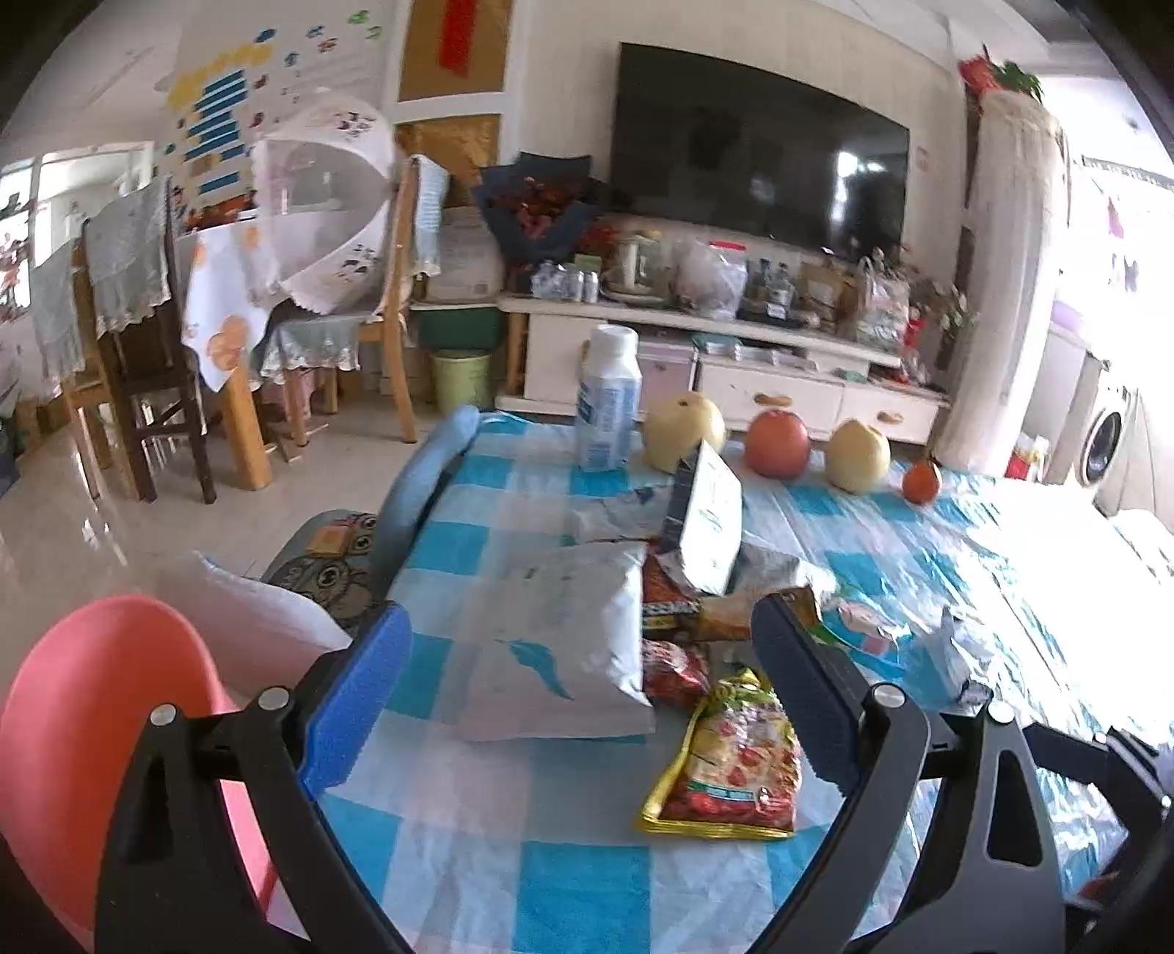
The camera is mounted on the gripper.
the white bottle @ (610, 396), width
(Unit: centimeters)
My estimate is 6 centimeters.
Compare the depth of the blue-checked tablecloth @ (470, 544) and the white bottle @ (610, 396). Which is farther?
The white bottle lies farther out.
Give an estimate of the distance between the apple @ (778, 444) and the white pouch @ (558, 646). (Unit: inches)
It comes to 13 inches.
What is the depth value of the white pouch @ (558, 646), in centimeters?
Roughly 21 centimeters.
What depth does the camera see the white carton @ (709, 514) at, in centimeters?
Looks like 30 centimeters.
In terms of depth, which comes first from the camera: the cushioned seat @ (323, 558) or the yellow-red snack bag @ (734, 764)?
The yellow-red snack bag is nearer.
